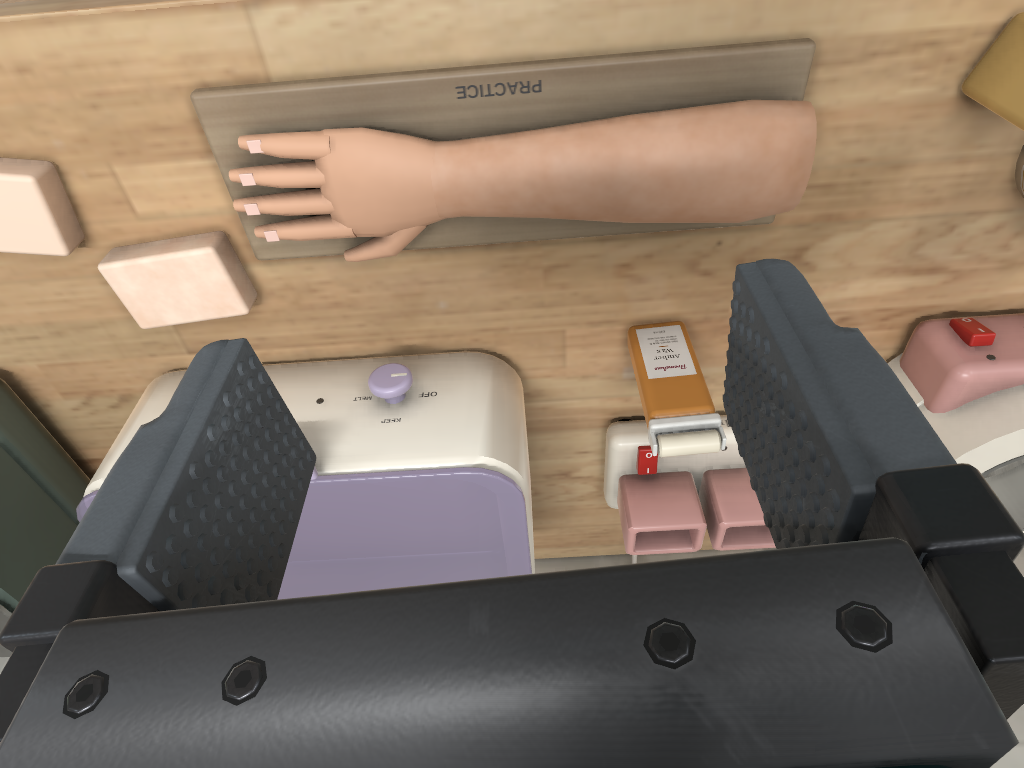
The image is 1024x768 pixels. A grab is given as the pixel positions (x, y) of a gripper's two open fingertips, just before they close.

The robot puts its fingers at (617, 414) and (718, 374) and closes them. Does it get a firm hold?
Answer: No

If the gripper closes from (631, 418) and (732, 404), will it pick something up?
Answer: Yes

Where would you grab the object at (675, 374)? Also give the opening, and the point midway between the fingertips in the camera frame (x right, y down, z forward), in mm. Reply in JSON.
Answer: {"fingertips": [[632, 434], [729, 395]], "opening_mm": 74, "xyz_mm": [120, 23, 445]}

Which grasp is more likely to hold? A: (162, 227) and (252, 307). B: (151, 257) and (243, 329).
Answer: A

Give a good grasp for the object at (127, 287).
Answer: [[204, 225], [257, 303]]

